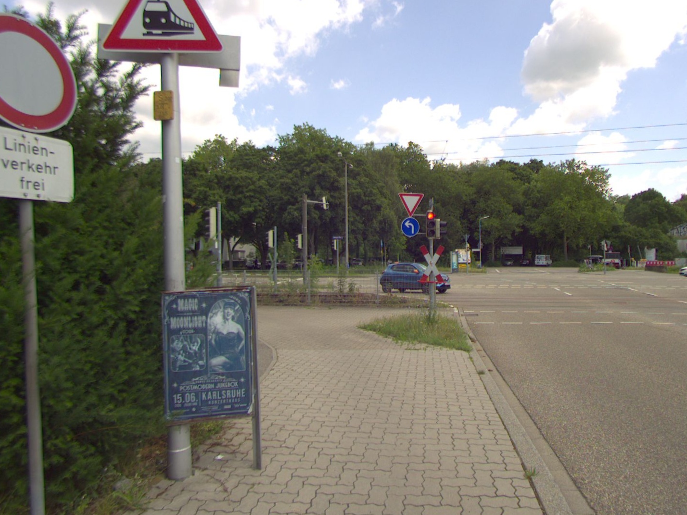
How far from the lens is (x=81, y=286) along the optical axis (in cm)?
314

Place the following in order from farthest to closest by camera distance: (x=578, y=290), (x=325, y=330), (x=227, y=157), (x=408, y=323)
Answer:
1. (x=227, y=157)
2. (x=578, y=290)
3. (x=325, y=330)
4. (x=408, y=323)

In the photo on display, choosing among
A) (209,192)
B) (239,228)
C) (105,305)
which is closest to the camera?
(105,305)

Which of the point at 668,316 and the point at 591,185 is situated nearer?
the point at 668,316

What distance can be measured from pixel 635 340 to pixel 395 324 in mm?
4491

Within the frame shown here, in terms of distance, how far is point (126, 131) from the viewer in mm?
3815

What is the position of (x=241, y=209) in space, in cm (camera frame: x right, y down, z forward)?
(-1118, -507, 5331)

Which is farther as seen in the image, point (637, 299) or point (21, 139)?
point (637, 299)

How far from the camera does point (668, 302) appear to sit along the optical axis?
16566 mm

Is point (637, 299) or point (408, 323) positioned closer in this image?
point (408, 323)

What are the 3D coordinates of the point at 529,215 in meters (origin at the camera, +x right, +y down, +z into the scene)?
(31.16, -6.83, 78.32)

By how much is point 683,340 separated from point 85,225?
9.43 meters

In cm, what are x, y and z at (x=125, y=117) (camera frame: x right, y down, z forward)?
(-158, -98, 354)

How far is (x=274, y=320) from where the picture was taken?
12696 mm

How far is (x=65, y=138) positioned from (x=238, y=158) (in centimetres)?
6004

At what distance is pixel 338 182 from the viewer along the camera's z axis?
173ft

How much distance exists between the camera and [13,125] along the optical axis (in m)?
2.61

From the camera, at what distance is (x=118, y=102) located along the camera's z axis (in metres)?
3.67

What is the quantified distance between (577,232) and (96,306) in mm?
84203

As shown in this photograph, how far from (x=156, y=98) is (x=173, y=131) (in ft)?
0.86

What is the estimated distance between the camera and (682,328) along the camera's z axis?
973cm

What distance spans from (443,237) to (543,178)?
70.2 ft

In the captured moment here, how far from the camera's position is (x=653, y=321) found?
11.1m
